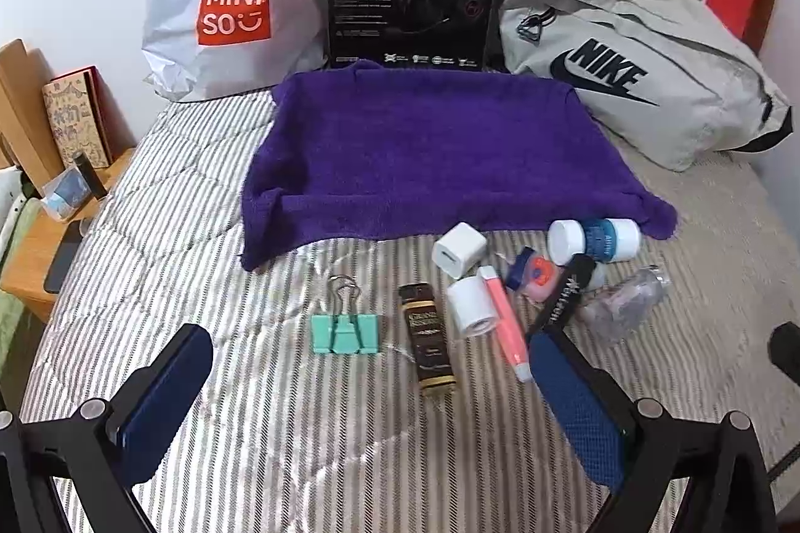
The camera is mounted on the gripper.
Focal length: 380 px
> Suppose a robot must pull the Miniso bag at (231, 15), not push it, so it ends up further off-centre in the image. Which side of the Miniso bag at (231, 15) should the gripper hold, left or right?
left
> When handing tools across in bottom-to-top image order, which of the teal binder clip or the white charger cube at (461, 248) passes over last?
the white charger cube
